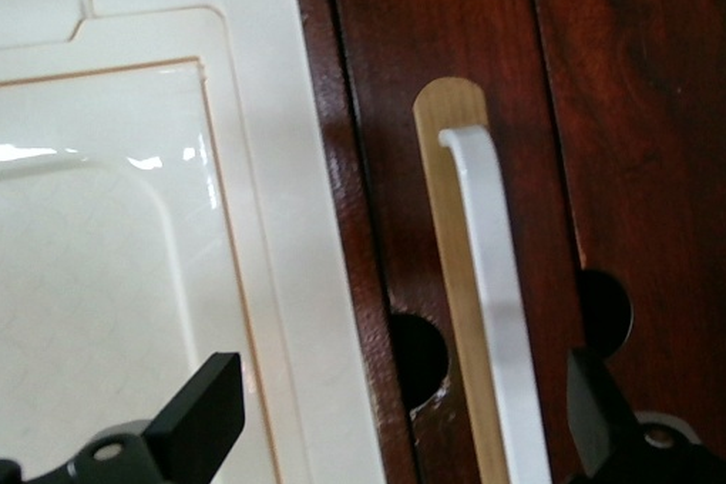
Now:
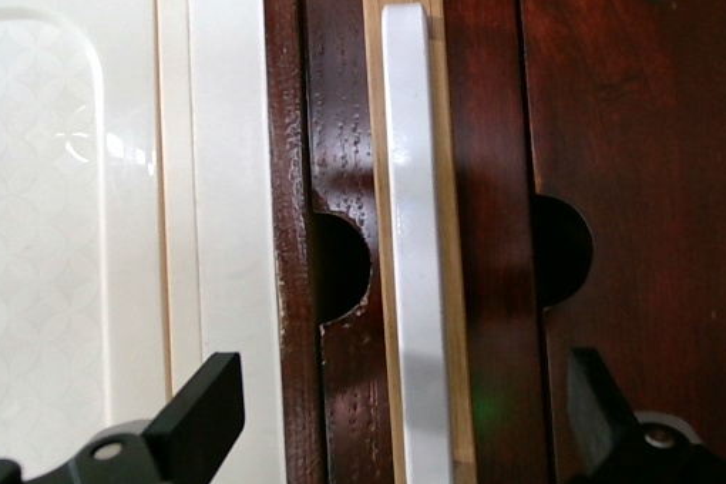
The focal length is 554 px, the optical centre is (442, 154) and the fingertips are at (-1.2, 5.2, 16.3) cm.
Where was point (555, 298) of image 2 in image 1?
[605, 353]
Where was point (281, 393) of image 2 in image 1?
[384, 479]
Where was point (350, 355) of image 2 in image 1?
[440, 432]
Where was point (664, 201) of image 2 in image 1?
[682, 258]
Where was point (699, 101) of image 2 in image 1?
[704, 171]
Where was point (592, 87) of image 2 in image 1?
[619, 170]
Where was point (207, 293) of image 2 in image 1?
[304, 402]
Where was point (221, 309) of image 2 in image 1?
[319, 412]
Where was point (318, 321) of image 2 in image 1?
[407, 408]
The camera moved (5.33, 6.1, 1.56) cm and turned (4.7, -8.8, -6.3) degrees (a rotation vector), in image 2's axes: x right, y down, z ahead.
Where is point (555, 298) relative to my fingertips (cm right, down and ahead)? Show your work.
Same point in image 1: (605, 353)
Lens distortion: small
Corrected for the turn = (605, 353) rotated by (-4.7, 8.8, 6.3) degrees = (682, 443)
Shift in y = 443 - 298 = 145 px
Pixels from centre = 443 - 154 = 289 px
Depth = (focal length × move down - pixels from centre × move ahead) / shift = (554 × 6.1 - 289 × 1.56) / 145 = (3379.4 - 450.84) / 145 = 2928.56 / 145 = 20.2 cm
Right of the camera = (x - centre x) × depth / focal length = (555 - 442) × 20.2 / 554 = 4.1 cm
Down from the camera = (y - centre y) × depth / focal length = (298 - 154) × 20.2 / 554 = 5.3 cm
Offset = (right, down, depth) - fingertips = (4.1, 5.3, 20.2) - (-1.2, 5.2, 16.3) = (5.3, 0.1, 3.9) cm
Between the fingers? no
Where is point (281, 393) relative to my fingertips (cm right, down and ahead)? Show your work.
Same point in image 1: (384, 479)
Lens distortion: small
Corrected for the turn = (384, 479) rotated by (-4.7, 8.8, 6.3) degrees = (429, 536)
Shift in x = 429 - 281 = 148 px
Pixels from centre = 429 - 442 = -13 px
Depth = (focal length × move right - pixels from centre × move ahead) / shift = (554 × 5.33 - (-13) × 1.56) / 148 = (2952.82 - (-20.28)) / 148 = 2973.1 / 148 = 20.1 cm
Right of the camera = (x - centre x) × depth / focal length = (281 - 442) × 20.1 / 554 = -5.8 cm
Down from the camera = (y - centre y) × depth / focal length = (393 - 154) × 20.1 / 554 = 8.7 cm
Offset = (right, down, depth) - fingertips = (-5.8, 8.7, 20.1) - (-1.2, 5.2, 16.3) = (-4.6, 3.5, 3.8) cm
Between the fingers? no
